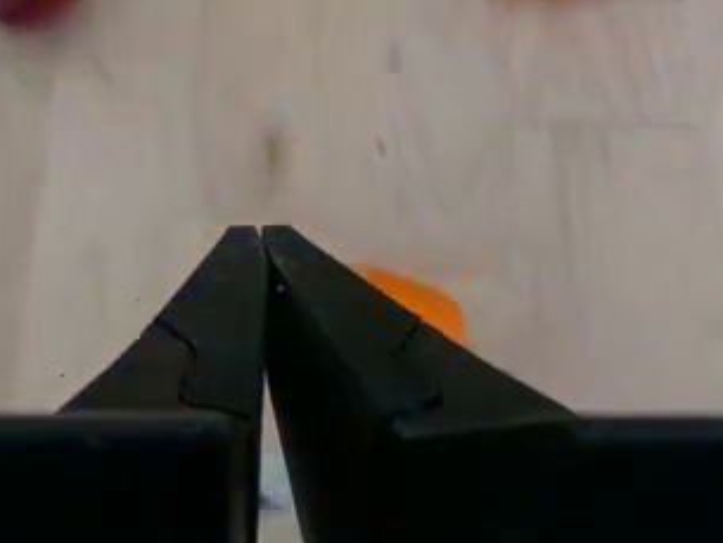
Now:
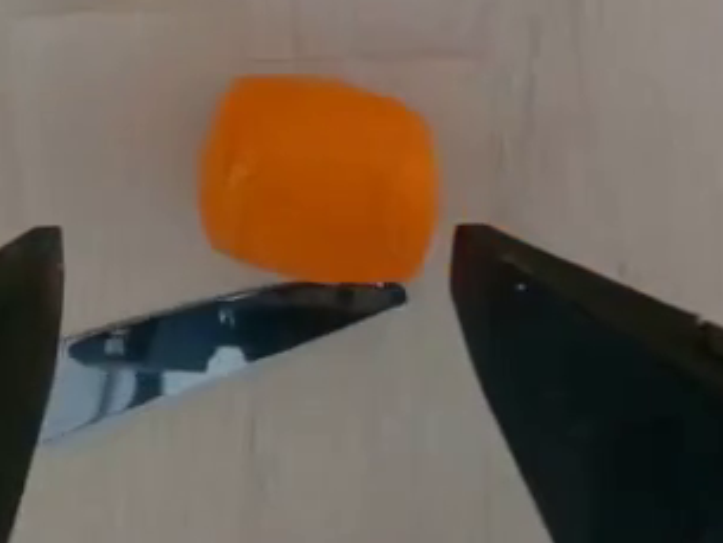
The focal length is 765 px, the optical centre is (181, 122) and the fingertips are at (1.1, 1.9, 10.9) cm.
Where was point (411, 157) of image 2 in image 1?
[448, 319]
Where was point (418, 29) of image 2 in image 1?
[458, 250]
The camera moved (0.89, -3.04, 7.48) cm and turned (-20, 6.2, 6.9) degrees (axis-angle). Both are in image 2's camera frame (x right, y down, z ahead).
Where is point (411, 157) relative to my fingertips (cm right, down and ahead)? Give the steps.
Match in image 1: (448, 319)
Lens distortion: small
With the camera's turn undone = (448, 319) rotated by (20, -6.2, -6.9) degrees = (358, 19)
Parallax in y = 19 - 157 = -138 px
Pixels from centre = 19 - 122 = -103 px
Depth = (focal length × move down - pixels from centre × move ahead) / parallax = (765 × (-3.04) - (-103) × 7.48) / (-138) = (-2325.6 - (-770.44)) / (-138) = -1555.16 / (-138) = 11.3 cm
Right of the camera = (x - centre x) × depth / focal length = (411 - 181) × 11.3 / 765 = 3.4 cm
Down from the camera = (y - centre y) × depth / focal length = (157 - 122) × 11.3 / 765 = 0.5 cm
Offset = (right, down, depth) - fingertips = (3.4, 0.5, 11.3) - (1.1, 1.9, 10.9) = (2.3, -1.4, 0.4) cm
Between the fingers? maybe
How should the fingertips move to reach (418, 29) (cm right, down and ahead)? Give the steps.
Match in image 1: (458, 250)
Lens distortion: small
With the camera's turn undone = (458, 250) rotated by (20, -6.2, -6.9) degrees = (366, -48)
Parallax in y = -48 - 29 = -77 px
Pixels from centre = -48 - 122 = -170 px
Depth = (focal length × move down - pixels from centre × move ahead) / parallax = (765 × (-3.04) - (-170) × 7.48) / (-77) = (-2325.6 - (-1271.6)) / (-77) = -1054 / (-77) = 13.7 cm
Right of the camera = (x - centre x) × depth / focal length = (418 - 181) × 13.7 / 765 = 4.2 cm
Down from the camera = (y - centre y) × depth / focal length = (29 - 122) × 13.7 / 765 = -1.7 cm
Offset = (right, down, depth) - fingertips = (4.2, -1.7, 13.7) - (1.1, 1.9, 10.9) = (3.1, -3.6, 2.8) cm
Between the fingers? no
